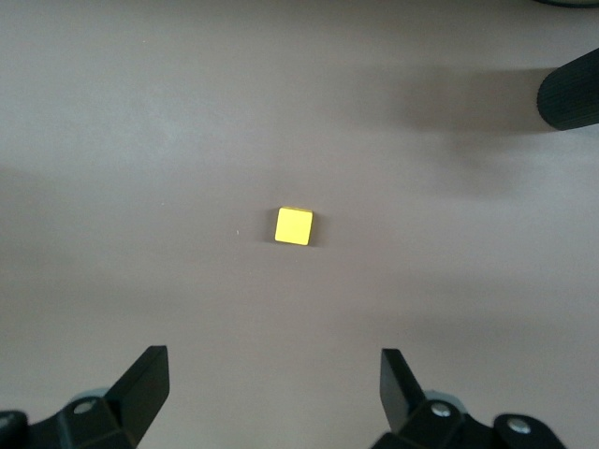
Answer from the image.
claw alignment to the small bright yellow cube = Right: 0.003m; up: 0.019m.
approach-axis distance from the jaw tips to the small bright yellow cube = 0.381m.
